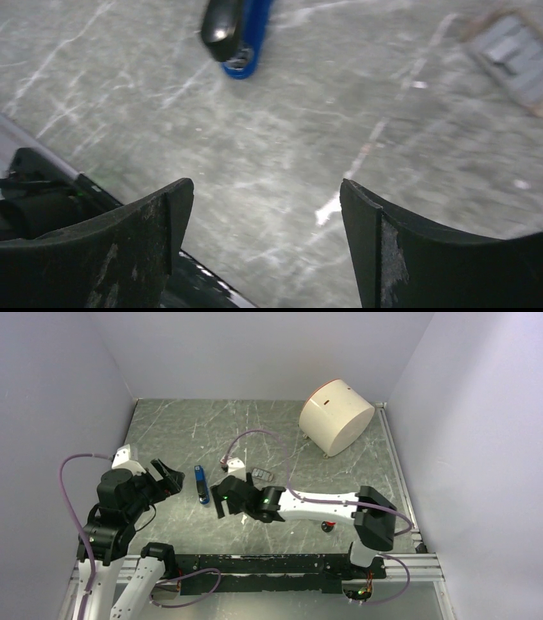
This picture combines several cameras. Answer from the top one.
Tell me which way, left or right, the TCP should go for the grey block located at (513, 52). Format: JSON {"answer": "right"}
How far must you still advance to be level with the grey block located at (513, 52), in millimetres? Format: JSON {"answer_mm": 120}
